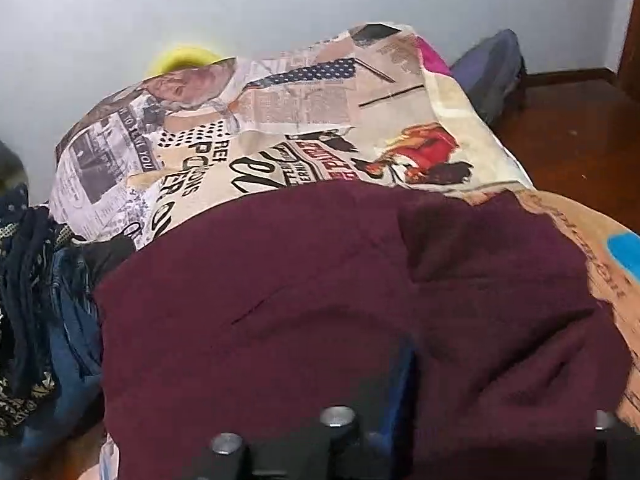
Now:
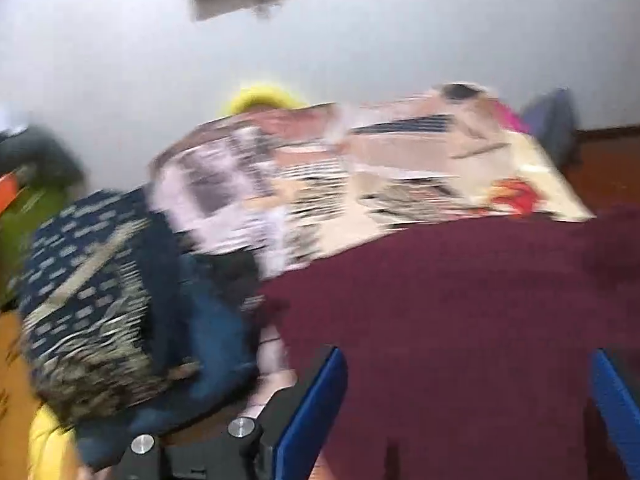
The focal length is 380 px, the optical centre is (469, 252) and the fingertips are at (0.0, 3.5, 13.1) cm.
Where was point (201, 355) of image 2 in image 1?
[55, 371]
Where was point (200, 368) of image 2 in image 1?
[55, 385]
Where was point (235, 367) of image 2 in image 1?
[84, 381]
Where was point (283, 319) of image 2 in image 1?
[103, 329]
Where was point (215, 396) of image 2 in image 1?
[75, 413]
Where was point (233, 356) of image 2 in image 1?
[82, 369]
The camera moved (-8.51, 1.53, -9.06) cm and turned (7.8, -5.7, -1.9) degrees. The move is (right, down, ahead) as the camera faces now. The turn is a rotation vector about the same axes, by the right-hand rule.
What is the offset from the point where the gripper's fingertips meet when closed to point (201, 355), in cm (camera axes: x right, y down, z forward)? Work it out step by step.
Same point in image 1: (55, 371)
Lens distortion: too large to triangulate
Depth ≈ 25.4 cm
Right of the camera ≈ -22.7 cm
Down from the camera ≈ 8.7 cm
From the fingertips = (right, down, depth) - fingertips = (-22.7, 8.7, 25.4) - (0.0, 3.5, 13.1) = (-22.7, 5.2, 12.3) cm
Is that point where the fingertips would close? no
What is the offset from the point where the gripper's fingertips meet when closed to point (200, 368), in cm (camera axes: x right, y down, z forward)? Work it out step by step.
Same point in image 1: (55, 385)
Lens distortion: too large to triangulate
Depth ≈ 24.9 cm
Right of the camera ≈ -22.5 cm
Down from the camera ≈ 9.7 cm
From the fingertips = (right, down, depth) - fingertips = (-22.5, 9.7, 24.9) - (0.0, 3.5, 13.1) = (-22.5, 6.2, 11.8) cm
Is that point where the fingertips would close? no
